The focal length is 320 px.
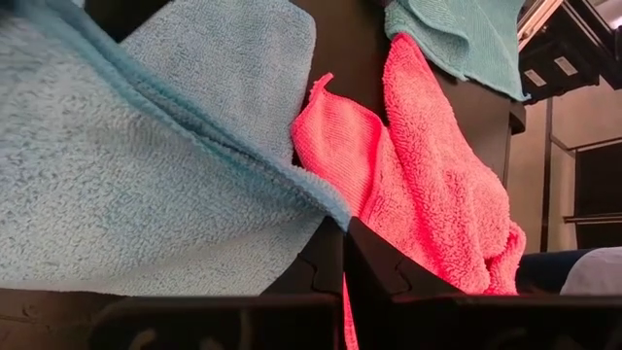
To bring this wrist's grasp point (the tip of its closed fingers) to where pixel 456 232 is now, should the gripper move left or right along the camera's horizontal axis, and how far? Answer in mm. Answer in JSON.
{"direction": "right", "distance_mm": 87}

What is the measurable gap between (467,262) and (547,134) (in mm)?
2436

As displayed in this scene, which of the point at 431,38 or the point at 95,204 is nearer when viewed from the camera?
the point at 95,204

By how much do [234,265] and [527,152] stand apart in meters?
2.272

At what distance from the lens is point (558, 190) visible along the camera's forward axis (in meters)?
2.046

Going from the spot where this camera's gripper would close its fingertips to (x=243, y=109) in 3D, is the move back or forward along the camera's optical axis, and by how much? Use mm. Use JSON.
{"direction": "forward", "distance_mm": 78}

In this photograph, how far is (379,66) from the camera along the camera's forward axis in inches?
9.98

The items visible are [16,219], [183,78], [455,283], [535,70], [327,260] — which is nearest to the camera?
[327,260]

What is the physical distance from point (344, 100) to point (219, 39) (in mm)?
90

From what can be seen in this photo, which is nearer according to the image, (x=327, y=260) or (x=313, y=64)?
(x=327, y=260)

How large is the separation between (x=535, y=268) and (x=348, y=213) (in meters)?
0.753

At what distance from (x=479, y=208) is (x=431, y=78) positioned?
10.8 centimetres

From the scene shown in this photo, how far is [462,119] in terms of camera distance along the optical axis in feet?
0.953

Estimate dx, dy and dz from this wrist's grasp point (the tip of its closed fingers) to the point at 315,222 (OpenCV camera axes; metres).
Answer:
(-0.009, -0.002, 0.010)

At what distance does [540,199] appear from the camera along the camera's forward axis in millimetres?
1930

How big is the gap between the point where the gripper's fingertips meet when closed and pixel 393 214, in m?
0.108

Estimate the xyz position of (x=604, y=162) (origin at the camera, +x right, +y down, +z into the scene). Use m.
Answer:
(1.916, -0.099, 2.053)

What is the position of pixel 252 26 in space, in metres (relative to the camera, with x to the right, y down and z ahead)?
(-0.038, -0.094, 0.195)

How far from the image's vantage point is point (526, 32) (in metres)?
0.369

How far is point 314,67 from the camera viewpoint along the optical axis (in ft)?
0.731

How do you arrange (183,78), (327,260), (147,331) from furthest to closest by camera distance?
(183,78) > (327,260) > (147,331)

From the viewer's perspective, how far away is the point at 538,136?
2.053m

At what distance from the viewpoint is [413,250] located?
0.212m

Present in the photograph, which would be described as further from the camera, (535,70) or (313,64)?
(535,70)

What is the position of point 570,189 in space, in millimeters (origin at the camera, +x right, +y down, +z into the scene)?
(1749, 77, 2113)

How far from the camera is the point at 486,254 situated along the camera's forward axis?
0.231 meters

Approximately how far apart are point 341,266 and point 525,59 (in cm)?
57.7
